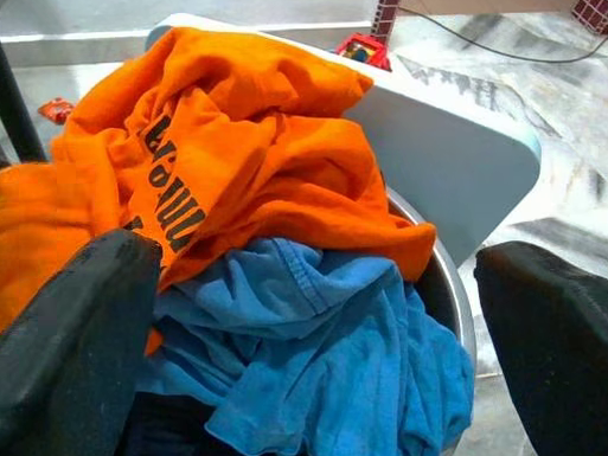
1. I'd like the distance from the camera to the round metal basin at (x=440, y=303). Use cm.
about 34.9 cm
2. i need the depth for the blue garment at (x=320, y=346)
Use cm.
about 25.3 cm
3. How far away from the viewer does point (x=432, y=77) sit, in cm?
about 146.7 cm
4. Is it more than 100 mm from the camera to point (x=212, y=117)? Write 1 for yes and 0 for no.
1
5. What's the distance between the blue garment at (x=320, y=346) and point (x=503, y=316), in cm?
about 16.7 cm
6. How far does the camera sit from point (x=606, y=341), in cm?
about 6.7 cm
